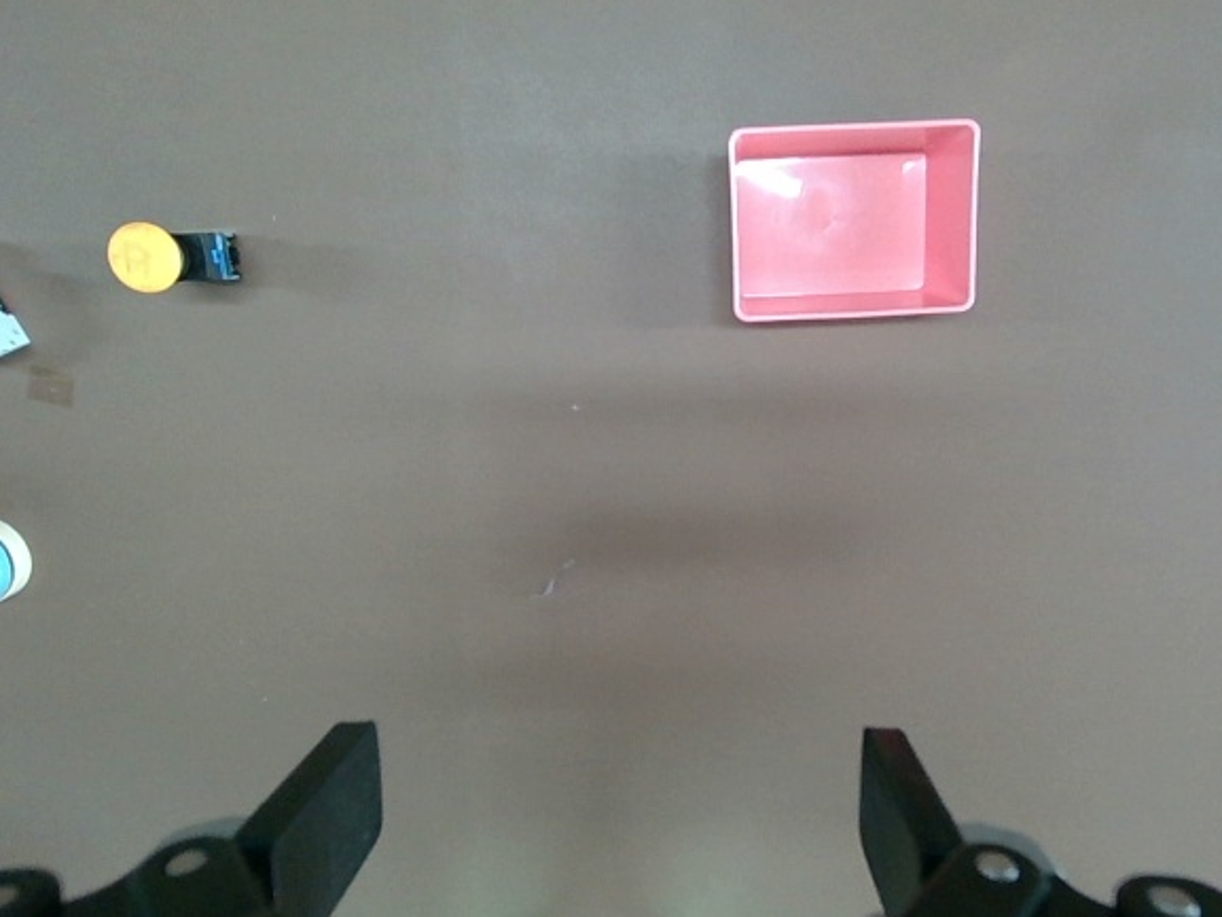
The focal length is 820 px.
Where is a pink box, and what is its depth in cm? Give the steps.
Position in the image: (854, 214)
Endpoints: (733, 226), (974, 216)
Size in pixels = √((974 - 733)² + (226 - 216)²) = 241 px
True size ≈ 15.0 cm
Distance from the camera = focal length × true size / size in pixels = 820 × 15.0 / 241 = 51.0 cm
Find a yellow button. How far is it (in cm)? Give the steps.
Position in the image: (142, 250)
Endpoints: (109, 257), (183, 257)
Size in pixels = 183 - 109 = 74 px
True size ≈ 4.0 cm
Distance from the camera = focal length × true size / size in pixels = 820 × 4.0 / 74 = 44.3 cm
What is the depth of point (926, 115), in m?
0.528
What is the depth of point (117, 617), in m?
0.586
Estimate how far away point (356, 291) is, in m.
0.540
